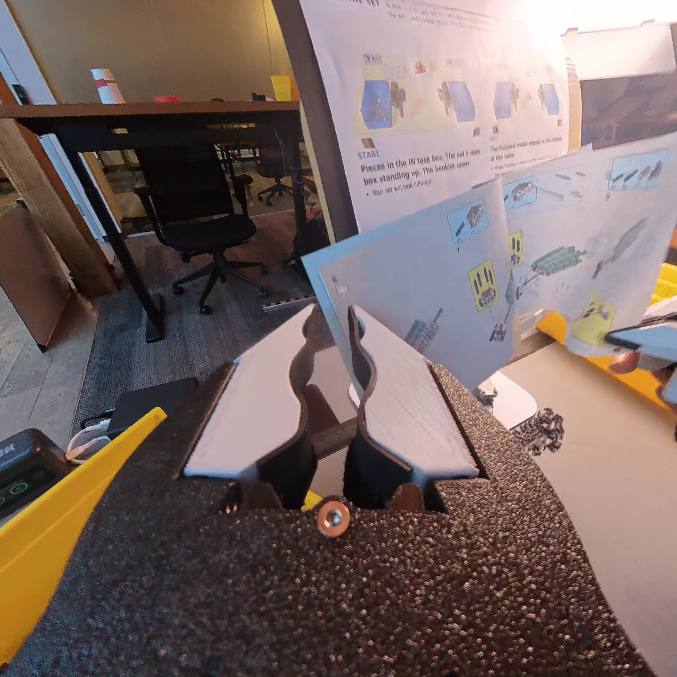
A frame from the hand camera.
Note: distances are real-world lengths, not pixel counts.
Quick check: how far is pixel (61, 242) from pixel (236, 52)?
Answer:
Measured in 3D, the distance from pixel (61, 242) to pixel (236, 52) is 237 centimeters.
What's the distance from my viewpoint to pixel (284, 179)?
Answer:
The range from the camera to pixel (284, 179) is 409 centimeters.
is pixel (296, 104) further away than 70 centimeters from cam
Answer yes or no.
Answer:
Yes.
